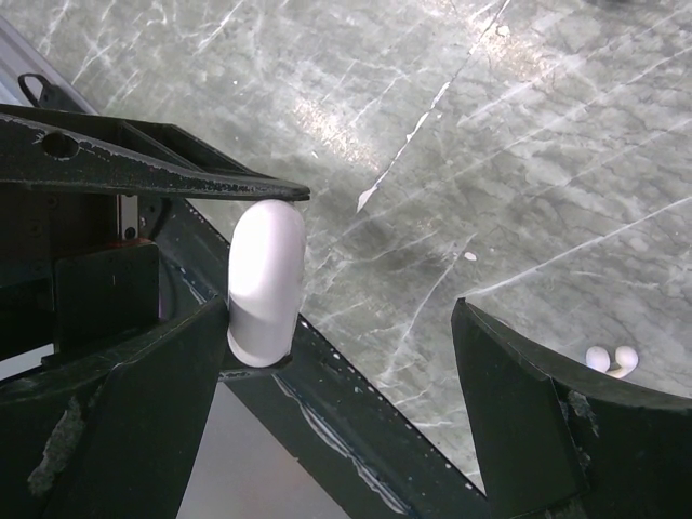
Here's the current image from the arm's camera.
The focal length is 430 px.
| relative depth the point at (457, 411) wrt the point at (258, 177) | 15.5 cm |
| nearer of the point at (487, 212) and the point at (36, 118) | the point at (36, 118) |
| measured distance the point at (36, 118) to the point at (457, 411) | 30.3 cm |
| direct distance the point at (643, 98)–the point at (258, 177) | 21.8 cm |
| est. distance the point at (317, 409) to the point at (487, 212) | 22.1 cm |
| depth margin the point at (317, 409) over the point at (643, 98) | 13.7 cm |
